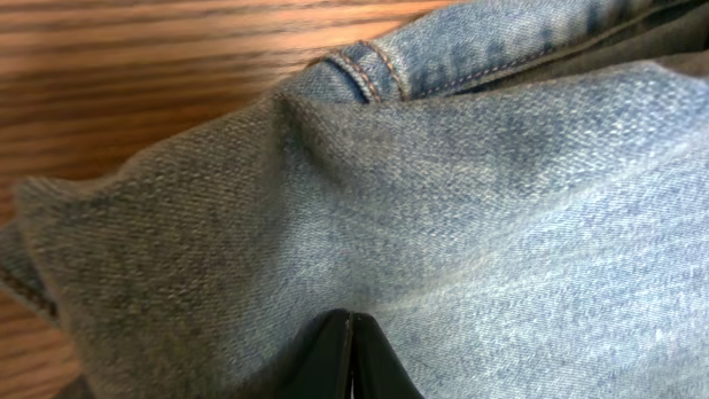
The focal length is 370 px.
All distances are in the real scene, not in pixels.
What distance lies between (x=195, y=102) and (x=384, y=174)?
50 millimetres

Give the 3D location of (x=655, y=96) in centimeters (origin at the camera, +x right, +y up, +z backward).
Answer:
(7.0, 2.4, -8.6)

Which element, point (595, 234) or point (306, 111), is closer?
point (306, 111)

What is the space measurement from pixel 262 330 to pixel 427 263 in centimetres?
4.4

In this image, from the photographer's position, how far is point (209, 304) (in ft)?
0.253

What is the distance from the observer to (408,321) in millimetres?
109

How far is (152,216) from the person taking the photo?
7.2 centimetres

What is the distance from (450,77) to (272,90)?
0.153 feet

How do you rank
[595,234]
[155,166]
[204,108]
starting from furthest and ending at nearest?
[595,234], [204,108], [155,166]

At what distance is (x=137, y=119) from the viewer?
8.8cm

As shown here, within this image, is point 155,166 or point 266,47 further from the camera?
point 266,47

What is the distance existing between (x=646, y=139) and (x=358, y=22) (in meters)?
0.078

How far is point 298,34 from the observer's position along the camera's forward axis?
0.095 m

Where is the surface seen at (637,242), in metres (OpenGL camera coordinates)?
(0.093, -0.014, -0.121)

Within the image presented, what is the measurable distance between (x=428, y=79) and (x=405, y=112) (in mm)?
15

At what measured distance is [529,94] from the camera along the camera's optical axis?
87 mm

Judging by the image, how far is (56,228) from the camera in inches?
2.71

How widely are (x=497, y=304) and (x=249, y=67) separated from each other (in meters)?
0.099

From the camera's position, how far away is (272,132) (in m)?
0.083

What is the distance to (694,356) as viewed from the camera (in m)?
0.138

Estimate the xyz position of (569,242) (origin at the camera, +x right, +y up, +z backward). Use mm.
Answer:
(67, -13, -115)

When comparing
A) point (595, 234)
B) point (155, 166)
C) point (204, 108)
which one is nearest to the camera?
point (155, 166)
